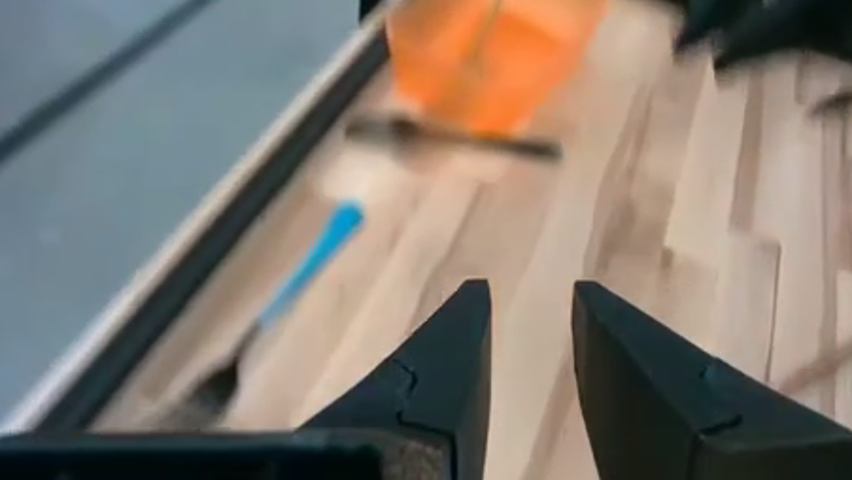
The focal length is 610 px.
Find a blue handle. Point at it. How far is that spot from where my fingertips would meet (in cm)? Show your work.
Where the fingertips would meet: pixel (534, 305), depth ≈ 11.0 cm
Blue handle: pixel (344, 223), depth ≈ 43.2 cm
Ahead = object depth − fingertip depth = 43.2 − 11.0 = 32.2 cm
Right of the fingertips ≈ -10.4 cm
Down from the fingertips ≈ -0.1 cm
Distance = √(ahead² + right² + down²) = √(32.2² + (-10.4)² + (-0.1)²) = 33.8 cm
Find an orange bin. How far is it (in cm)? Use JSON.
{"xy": [482, 91], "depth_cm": 48.0}
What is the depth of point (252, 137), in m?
1.574
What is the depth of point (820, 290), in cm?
44.8
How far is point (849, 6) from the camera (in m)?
0.255
